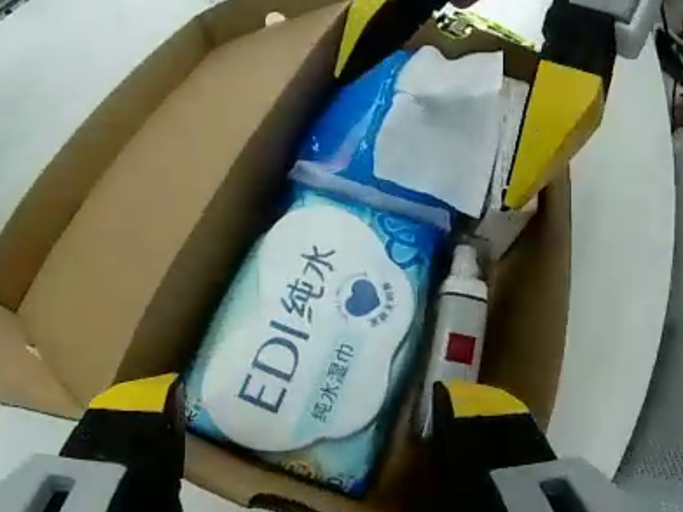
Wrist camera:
The camera's distance to the brown cardboard shoe box comes out to 15.3 centimetres.
In reality, the wipes pack located at x=297, y=373 is 8.7 centimetres wide.
Seen from the camera, of the red square and the wipes pack located at x=297, y=373 the further one is the red square.
The distance between the lens and the bottle is 18.2 centimetres.
The brown cardboard shoe box located at x=100, y=285 and the red square located at x=462, y=345 sit about 17.9 centimetres from each other.
